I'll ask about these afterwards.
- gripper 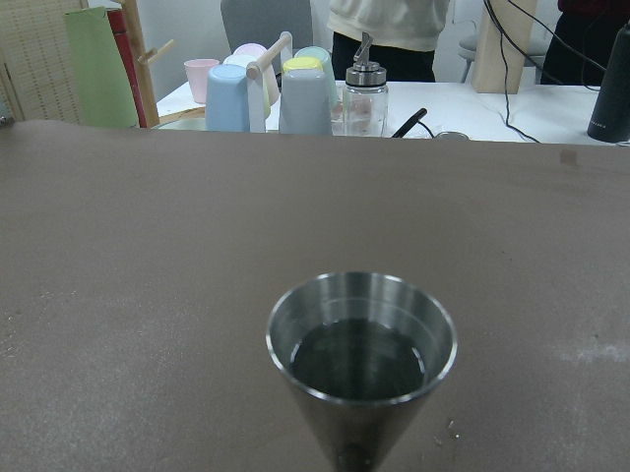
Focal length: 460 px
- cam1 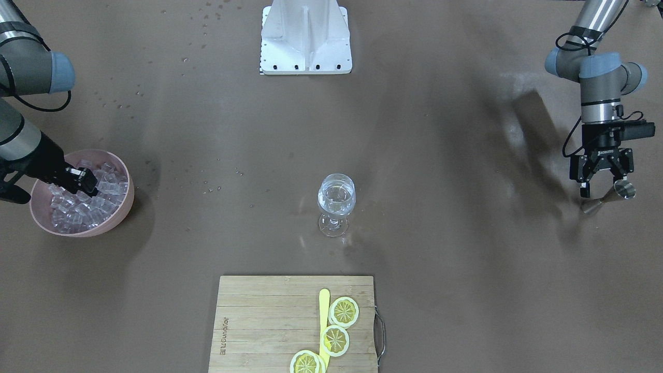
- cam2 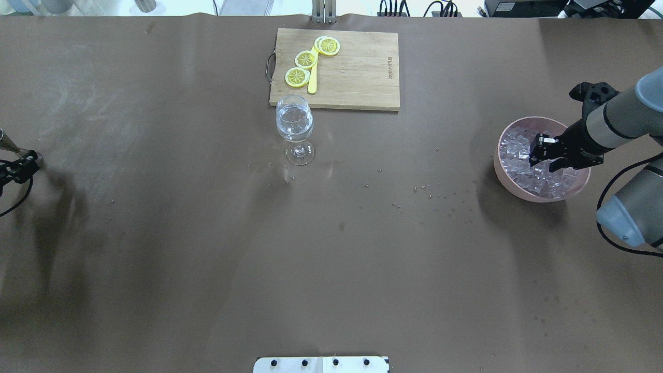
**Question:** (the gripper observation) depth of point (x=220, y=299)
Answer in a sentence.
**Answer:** Its depth is about 30.0 centimetres.

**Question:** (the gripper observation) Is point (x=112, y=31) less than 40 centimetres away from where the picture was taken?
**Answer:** no

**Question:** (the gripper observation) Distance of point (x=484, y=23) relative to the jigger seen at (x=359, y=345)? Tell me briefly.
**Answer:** Just about 109.7 centimetres.

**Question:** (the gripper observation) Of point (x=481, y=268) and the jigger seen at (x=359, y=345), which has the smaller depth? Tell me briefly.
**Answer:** Should be the jigger seen at (x=359, y=345).

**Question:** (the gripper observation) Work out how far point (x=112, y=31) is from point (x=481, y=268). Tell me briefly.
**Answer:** Looks like 54.7 centimetres.

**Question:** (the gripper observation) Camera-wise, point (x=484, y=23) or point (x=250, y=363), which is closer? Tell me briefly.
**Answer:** Point (x=250, y=363), it seems.

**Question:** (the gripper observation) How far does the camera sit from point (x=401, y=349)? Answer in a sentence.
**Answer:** It's 13.1 centimetres away.

